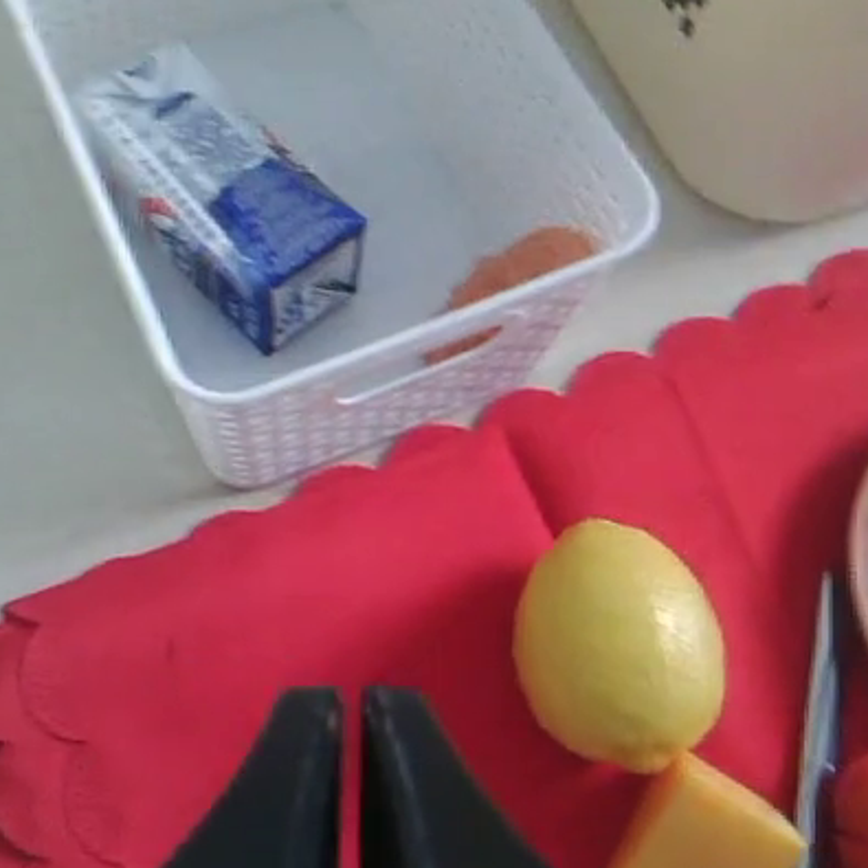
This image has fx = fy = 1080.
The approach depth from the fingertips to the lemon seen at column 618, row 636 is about 16 cm.
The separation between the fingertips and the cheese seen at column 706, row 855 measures 20 cm.
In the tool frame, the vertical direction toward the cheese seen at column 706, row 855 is down.
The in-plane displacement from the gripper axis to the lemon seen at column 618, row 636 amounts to 7 cm to the right and 7 cm down.
